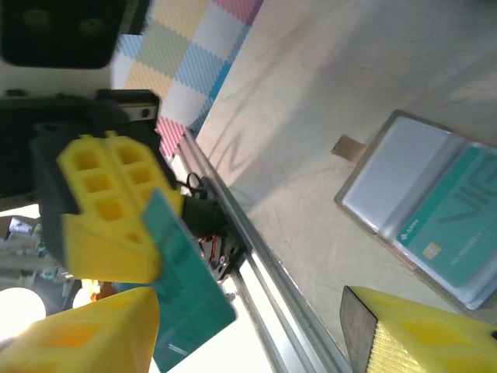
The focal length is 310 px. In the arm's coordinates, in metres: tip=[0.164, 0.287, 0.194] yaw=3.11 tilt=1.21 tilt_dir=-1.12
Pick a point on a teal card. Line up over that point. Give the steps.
Teal card: pixel (187, 295)
Spot straight below the gripper: (473, 331)
Error right in the picture ≈ -0.028 m
Error up in the picture ≈ 0.006 m
Picture right, in the arm's axes = (cos(yaw), sin(yaw)) = (cos(3.11), sin(3.11)) = (-1.000, 0.032)
Picture up, in the arm's axes = (-sin(yaw), cos(yaw)) = (-0.032, -1.000)
Move = error right × picture right + error up × picture up = -0.028 × (-1.000, 0.032) + 0.006 × (-0.032, -1.000) = (0.028, -0.007) m
Target = tip + move = (0.164, 0.287) + (0.028, -0.007) = (0.192, 0.280) m
Length of the move = √(0.028² + (-0.007)²) = 0.029 m
Lined up before the move (within 0.02 m)? 0.029 ≥ 0.02, so no
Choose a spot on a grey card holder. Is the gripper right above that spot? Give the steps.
Grey card holder: pixel (397, 172)
Spot straight below the gripper: (473, 331)
Error right in the picture ≈ -0.014 m
Error up in the picture ≈ 0.126 m
Picture right, in the arm's axes = (cos(yaw), sin(yaw)) = (cos(3.11), sin(3.11)) = (-1.000, 0.032)
Picture up, in the arm's axes = (-sin(yaw), cos(yaw)) = (-0.032, -1.000)
Move = error right × picture right + error up × picture up = -0.014 × (-1.000, 0.032) + 0.126 × (-0.032, -1.000) = (0.010, -0.126) m
Target = tip + move = (0.164, 0.287) + (0.010, -0.126) = (0.174, 0.161) m
Length of the move = √(0.010² + (-0.126)²) = 0.126 m
Lined up (within 0.02 m)? 0.126 ≥ 0.02, so no
